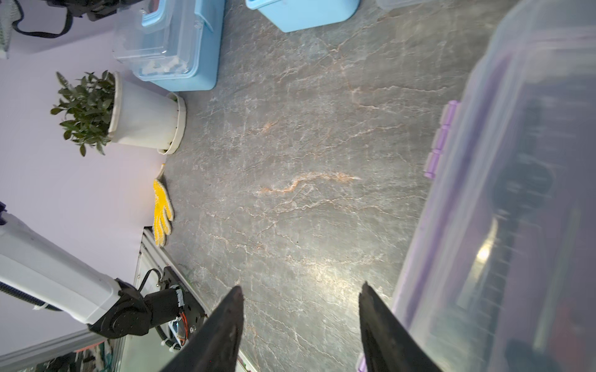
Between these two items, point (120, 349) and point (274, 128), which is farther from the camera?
point (120, 349)

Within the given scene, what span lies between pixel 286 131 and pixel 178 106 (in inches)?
14.72

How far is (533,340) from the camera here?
0.152 metres

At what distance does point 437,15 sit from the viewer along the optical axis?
20.7 centimetres

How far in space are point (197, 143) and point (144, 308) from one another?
0.324 meters

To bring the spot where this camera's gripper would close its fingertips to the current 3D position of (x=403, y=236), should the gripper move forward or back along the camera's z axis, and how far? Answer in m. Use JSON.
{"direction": "forward", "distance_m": 0.114}

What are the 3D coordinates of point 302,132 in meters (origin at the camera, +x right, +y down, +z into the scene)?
(0.006, -0.065, 0.299)

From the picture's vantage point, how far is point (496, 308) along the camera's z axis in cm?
16.5

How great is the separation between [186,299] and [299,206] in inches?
13.82

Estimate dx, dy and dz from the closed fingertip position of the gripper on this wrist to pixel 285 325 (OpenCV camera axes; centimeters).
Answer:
(-1.8, 13.6, 19.3)

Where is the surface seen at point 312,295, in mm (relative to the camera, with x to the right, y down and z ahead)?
(19, 135, 266)

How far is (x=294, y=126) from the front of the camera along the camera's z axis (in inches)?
12.12

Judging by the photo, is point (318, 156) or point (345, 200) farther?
point (318, 156)

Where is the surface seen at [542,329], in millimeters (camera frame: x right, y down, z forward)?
(175, 99, 150)

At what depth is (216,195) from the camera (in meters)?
0.418

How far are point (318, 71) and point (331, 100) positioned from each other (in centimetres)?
5.0

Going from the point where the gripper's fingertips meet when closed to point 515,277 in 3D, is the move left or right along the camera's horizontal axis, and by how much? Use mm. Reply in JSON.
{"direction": "right", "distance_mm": 165}

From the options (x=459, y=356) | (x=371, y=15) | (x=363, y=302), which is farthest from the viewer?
(x=371, y=15)

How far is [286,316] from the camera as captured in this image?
0.945 ft

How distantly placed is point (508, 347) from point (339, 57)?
0.310 m

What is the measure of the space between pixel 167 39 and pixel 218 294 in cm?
44.9

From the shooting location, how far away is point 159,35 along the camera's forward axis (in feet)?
1.280

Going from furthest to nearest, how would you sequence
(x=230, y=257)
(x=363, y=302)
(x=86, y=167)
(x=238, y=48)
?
(x=86, y=167)
(x=238, y=48)
(x=230, y=257)
(x=363, y=302)

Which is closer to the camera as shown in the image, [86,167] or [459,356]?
[459,356]

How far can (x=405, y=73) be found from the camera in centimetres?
22.1

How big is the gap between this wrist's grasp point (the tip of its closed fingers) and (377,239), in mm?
154

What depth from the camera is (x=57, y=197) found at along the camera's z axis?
0.533 m
